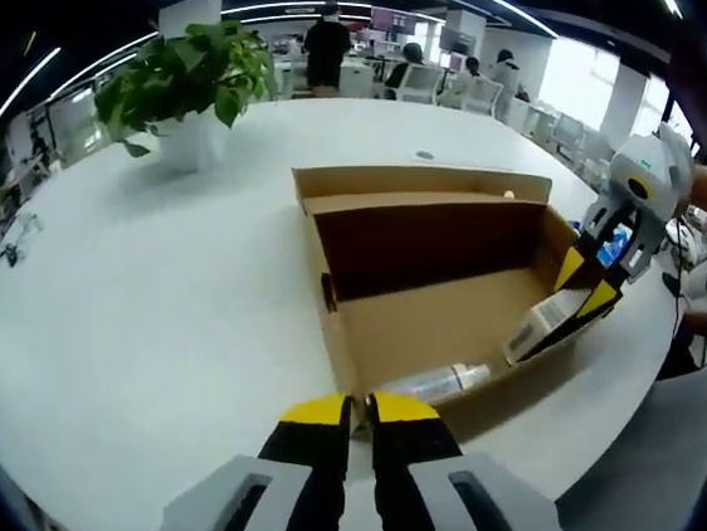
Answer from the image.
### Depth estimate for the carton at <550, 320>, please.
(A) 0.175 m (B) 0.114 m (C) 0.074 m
A

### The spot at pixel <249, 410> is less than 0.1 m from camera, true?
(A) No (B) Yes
A

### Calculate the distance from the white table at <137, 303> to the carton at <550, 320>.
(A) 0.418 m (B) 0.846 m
A

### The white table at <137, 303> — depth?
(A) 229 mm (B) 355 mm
A

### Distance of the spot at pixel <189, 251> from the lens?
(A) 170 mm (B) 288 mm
B

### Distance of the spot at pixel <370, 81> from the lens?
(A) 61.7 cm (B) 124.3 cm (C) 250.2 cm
C

